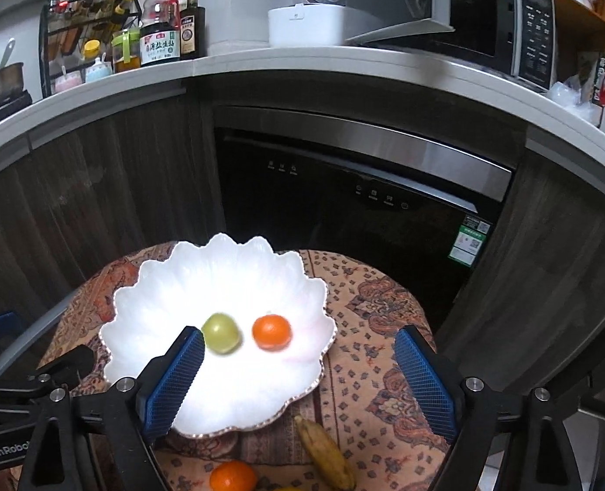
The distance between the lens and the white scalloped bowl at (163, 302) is 342 millimetres.
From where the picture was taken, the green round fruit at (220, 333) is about 301 millimetres away.
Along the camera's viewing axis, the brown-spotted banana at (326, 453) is 201 millimetres out.
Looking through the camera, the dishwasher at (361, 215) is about 470 millimetres away.
